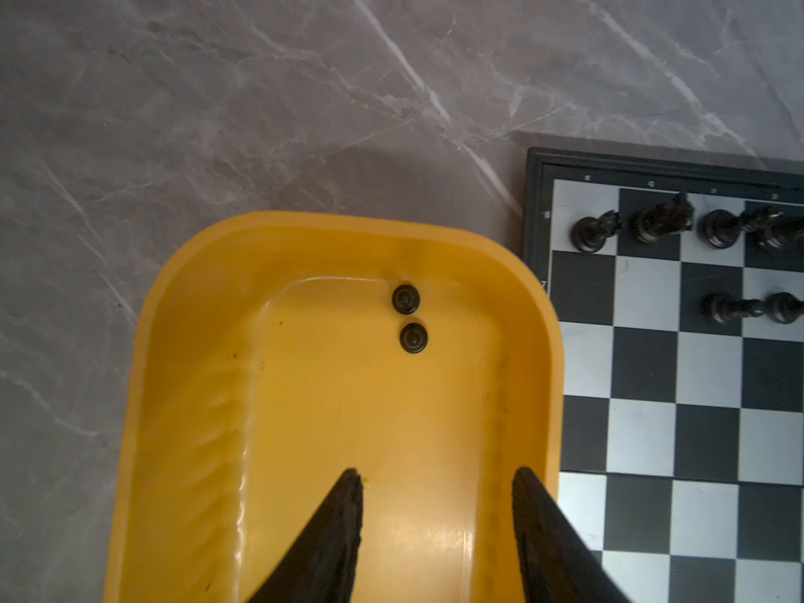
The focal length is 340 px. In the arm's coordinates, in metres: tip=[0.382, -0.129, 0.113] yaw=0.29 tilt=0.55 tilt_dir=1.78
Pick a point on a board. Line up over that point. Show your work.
Board: pixel (645, 433)
Spot straight below the gripper: (427, 408)
Offset right in the image ≈ 0.115 m
Offset up in the image ≈ -0.011 m
Image right, in the arm's axes = (cos(yaw), sin(yaw)) = (cos(0.29), sin(0.29)) = (0.958, 0.286)
Image up, in the arm's axes = (-sin(yaw), cos(yaw)) = (-0.286, 0.958)
Move = offset right × image right + offset up × image up = 0.115 × (0.958, 0.286) + (-0.011) × (-0.286, 0.958) = (0.113, 0.022) m
Goal = tip + move = (0.382, -0.129) + (0.113, 0.022) = (0.495, -0.107) m
Length of the move = √(0.113² + 0.022²) = 0.115 m
Lined up before the move (within 0.02 m)? 0.115 ≥ 0.02, so no
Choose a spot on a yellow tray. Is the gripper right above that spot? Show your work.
Yellow tray: pixel (176, 364)
Spot straight below the gripper: (427, 408)
Offset right in the image ≈ -0.105 m
Offset up in the image ≈ 0.028 m
Image right, in the arm's axes = (cos(yaw), sin(yaw)) = (cos(0.29), sin(0.29)) = (0.958, 0.286)
Image up, in the arm's axes = (-sin(yaw), cos(yaw)) = (-0.286, 0.958)
Move = offset right × image right + offset up × image up = -0.105 × (0.958, 0.286) + 0.028 × (-0.286, 0.958) = (-0.109, -0.003) m
Goal = tip + move = (0.382, -0.129) + (-0.109, -0.003) = (0.273, -0.132) m
Length of the move = √((-0.109)² + (-0.003)²) = 0.109 m
Lined up (within 0.02 m)? 0.109 ≥ 0.02, so no
